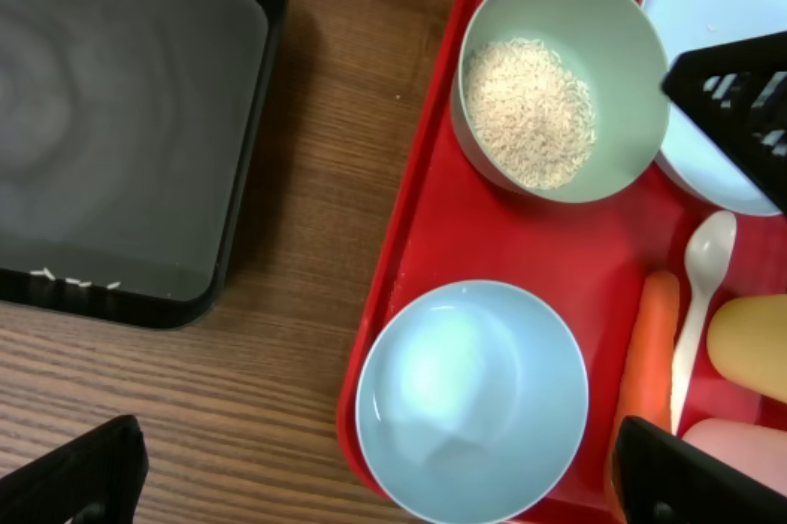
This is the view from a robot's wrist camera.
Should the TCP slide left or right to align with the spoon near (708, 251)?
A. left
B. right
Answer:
B
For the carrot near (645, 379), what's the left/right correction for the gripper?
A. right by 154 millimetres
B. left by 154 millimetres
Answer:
A
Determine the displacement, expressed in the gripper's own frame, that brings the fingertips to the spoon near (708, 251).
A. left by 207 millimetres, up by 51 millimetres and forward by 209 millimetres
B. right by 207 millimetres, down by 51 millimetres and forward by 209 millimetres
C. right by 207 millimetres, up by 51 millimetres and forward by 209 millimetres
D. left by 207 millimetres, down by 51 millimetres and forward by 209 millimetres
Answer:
B
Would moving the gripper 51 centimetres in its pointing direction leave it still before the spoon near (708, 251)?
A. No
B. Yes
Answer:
A
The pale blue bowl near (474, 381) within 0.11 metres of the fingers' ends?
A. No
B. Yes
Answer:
A
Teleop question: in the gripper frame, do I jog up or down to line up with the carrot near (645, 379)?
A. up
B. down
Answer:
B
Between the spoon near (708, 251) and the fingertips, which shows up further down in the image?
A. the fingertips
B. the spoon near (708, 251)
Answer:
A
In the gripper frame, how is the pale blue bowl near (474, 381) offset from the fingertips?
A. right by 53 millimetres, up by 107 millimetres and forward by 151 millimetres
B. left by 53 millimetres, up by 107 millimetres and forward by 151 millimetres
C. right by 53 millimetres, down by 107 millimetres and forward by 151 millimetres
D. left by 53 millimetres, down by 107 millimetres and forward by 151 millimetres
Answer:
C
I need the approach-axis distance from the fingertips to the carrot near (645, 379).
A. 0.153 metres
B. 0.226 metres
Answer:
A
